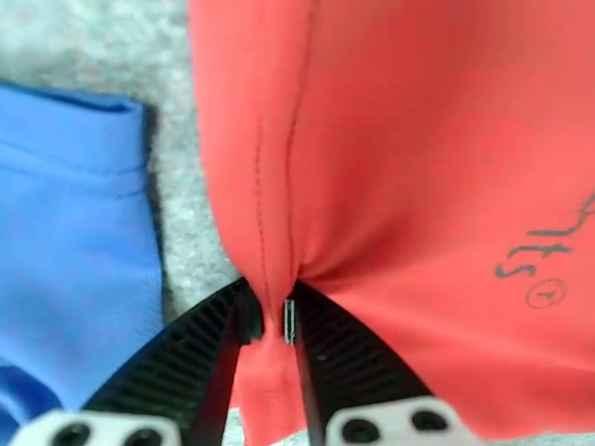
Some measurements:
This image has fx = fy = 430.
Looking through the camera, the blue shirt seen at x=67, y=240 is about 5 inches away.
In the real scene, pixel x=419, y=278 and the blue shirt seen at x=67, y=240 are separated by 4 inches, point to point.
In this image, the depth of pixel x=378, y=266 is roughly 5 inches.
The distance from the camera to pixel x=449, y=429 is 3 inches.
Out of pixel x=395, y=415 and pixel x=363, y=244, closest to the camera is pixel x=395, y=415.
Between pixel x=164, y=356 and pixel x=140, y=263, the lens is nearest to pixel x=164, y=356.
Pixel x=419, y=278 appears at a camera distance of 5 inches.
